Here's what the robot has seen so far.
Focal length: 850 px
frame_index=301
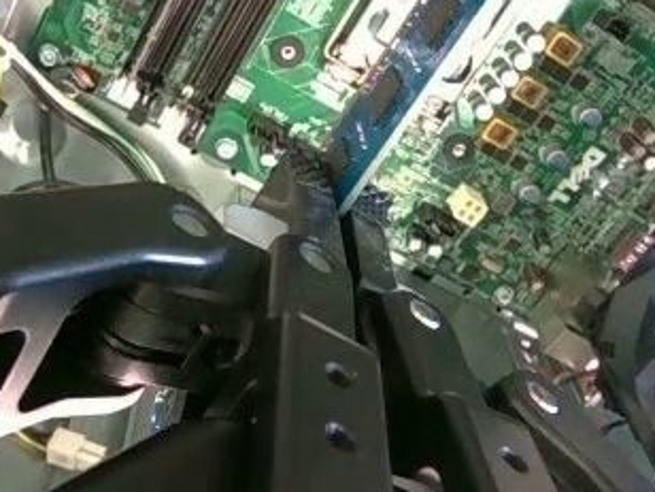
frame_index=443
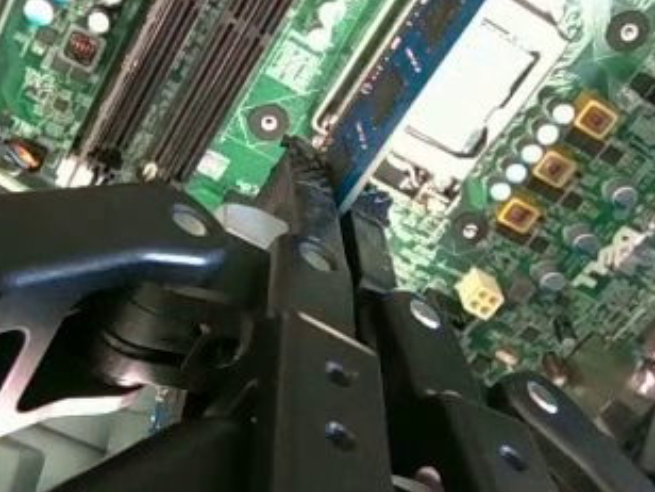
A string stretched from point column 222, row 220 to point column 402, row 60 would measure 57 mm.
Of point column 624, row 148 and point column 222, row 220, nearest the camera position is point column 222, row 220.
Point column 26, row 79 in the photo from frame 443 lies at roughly 239 mm from the camera.
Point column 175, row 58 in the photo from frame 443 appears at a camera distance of 237 mm.
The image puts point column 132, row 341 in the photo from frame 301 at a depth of 109 mm.
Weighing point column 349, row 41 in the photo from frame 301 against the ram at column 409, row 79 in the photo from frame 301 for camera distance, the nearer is the ram at column 409, row 79 in the photo from frame 301.
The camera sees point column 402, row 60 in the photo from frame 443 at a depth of 167 mm.
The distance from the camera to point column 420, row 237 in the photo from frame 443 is 277 mm.
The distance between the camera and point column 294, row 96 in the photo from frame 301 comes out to 309 mm.
